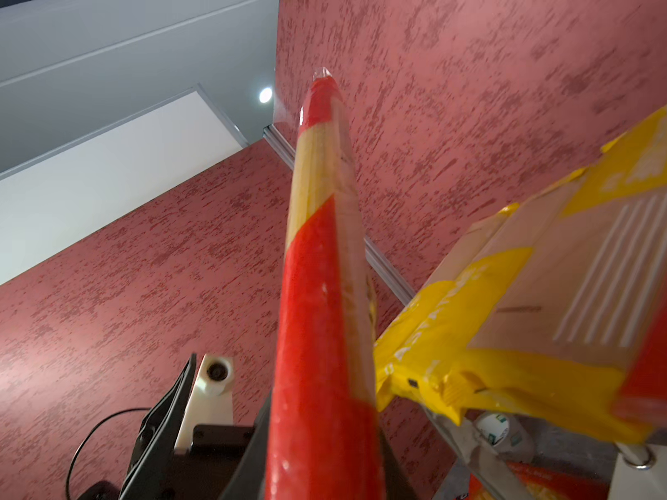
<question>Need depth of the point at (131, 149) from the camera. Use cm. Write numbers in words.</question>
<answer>seventy-seven centimetres</answer>
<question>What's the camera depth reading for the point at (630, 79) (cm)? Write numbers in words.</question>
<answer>thirty centimetres</answer>
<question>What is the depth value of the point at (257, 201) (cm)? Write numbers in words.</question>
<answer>eighty centimetres</answer>
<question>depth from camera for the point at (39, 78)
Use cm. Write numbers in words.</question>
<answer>one hundred nineteen centimetres</answer>
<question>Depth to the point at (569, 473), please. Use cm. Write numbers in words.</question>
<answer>forty-eight centimetres</answer>
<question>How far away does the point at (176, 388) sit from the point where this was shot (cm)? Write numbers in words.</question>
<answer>nineteen centimetres</answer>
